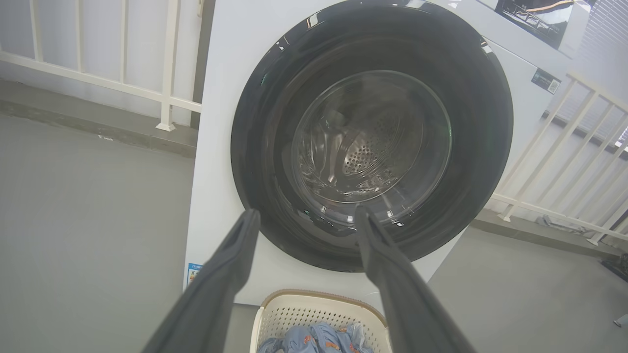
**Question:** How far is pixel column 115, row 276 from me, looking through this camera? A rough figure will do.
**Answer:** Around 23 inches.

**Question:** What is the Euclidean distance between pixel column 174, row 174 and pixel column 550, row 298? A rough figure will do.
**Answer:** Around 73 inches.

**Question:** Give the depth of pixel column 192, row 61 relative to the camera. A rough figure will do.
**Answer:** Around 46 inches.

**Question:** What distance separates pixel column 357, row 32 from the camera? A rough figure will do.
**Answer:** Around 13 inches.

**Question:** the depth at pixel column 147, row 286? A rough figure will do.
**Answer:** Around 23 inches.

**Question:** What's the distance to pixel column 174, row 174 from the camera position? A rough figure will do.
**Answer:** Around 42 inches.

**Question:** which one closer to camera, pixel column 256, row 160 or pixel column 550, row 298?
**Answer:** Pixel column 256, row 160.

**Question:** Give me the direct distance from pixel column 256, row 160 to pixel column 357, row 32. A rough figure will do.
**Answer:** Around 9 inches.

